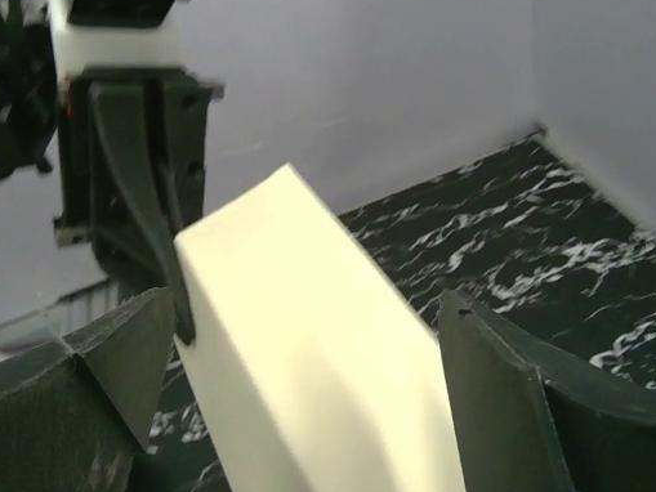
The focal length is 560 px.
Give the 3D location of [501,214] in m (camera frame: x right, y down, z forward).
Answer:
(0.248, -0.045, 0.794)

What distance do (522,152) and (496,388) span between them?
2.792 feet

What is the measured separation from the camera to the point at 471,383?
112 millimetres

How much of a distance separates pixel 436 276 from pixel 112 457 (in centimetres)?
66.5

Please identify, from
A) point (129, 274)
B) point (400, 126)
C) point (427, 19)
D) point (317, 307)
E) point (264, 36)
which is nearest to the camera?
point (317, 307)

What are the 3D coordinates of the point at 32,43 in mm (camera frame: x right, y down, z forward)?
(-157, -108, 294)

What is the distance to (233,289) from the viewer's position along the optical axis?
239 mm

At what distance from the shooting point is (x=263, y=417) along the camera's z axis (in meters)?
0.210

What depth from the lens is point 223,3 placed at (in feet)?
2.224

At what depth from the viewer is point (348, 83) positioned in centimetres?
79.6

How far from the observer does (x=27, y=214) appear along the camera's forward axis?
783mm

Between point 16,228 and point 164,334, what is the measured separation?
2.524ft

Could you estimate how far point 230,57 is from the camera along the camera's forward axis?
0.723 meters

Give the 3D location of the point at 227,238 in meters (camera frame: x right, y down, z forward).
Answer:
(-0.046, -0.003, 0.256)

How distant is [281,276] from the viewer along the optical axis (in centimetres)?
23.9

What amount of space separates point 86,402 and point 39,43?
266 millimetres

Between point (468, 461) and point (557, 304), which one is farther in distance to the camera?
point (557, 304)

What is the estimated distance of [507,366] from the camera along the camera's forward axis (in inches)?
3.58

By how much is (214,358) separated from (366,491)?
91mm

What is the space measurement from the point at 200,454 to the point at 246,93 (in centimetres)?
46.3

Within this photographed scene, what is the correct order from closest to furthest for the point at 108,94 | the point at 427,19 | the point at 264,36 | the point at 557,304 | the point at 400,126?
the point at 108,94, the point at 557,304, the point at 264,36, the point at 427,19, the point at 400,126

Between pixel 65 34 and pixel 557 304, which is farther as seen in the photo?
pixel 557 304

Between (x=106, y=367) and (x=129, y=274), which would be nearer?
(x=106, y=367)
